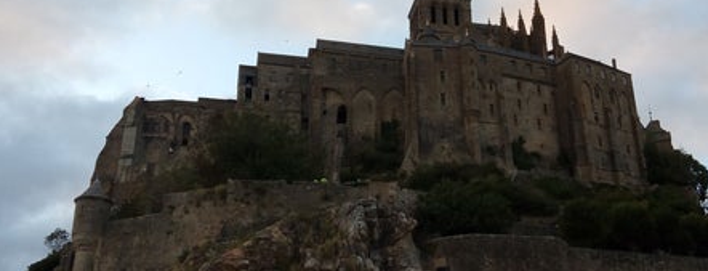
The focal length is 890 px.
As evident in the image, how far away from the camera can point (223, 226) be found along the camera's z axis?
3922 centimetres

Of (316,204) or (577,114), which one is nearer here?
(316,204)

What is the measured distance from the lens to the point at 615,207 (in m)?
42.2

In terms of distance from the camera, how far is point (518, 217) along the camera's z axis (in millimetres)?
46952

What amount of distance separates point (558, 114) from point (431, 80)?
11659 millimetres

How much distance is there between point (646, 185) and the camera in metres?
68.6

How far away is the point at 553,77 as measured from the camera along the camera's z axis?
74895 millimetres

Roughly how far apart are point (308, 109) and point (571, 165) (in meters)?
21.7

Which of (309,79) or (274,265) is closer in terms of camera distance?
(274,265)

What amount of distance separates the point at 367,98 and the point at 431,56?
255 inches

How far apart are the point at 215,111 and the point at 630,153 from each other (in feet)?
112

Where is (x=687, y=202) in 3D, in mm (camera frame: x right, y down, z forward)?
(19718, 3977, 51722)

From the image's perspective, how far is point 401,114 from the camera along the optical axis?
237 ft

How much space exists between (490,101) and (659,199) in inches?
806

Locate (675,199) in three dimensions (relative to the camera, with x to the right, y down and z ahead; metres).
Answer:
(19.16, 3.83, 52.31)

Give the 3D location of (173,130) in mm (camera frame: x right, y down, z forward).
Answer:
(-14460, -393, 72368)

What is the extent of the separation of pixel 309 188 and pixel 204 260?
649 cm

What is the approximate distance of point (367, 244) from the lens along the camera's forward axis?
3497 cm

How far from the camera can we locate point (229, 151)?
152 ft

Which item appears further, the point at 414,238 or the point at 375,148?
the point at 375,148

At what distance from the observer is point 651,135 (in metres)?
77.4
